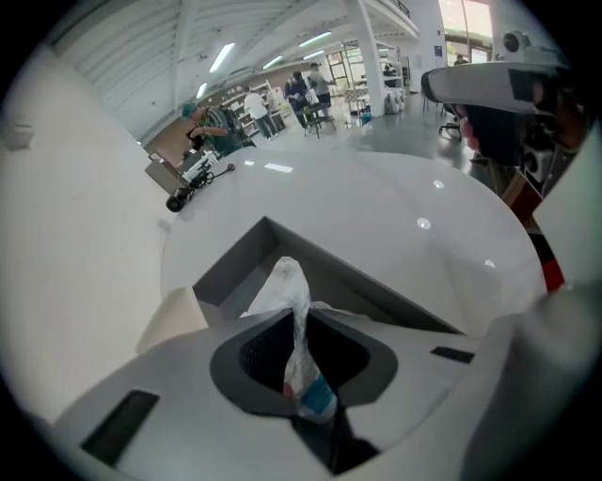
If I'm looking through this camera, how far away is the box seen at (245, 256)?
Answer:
7.1 inches
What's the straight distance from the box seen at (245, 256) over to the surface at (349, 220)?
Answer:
6.0 inches
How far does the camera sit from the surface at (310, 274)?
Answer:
7.0 inches
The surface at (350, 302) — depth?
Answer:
5.8 inches
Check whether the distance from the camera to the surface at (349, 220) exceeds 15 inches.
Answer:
no
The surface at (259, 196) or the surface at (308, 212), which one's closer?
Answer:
the surface at (308, 212)
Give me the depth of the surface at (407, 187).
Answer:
7.6 inches
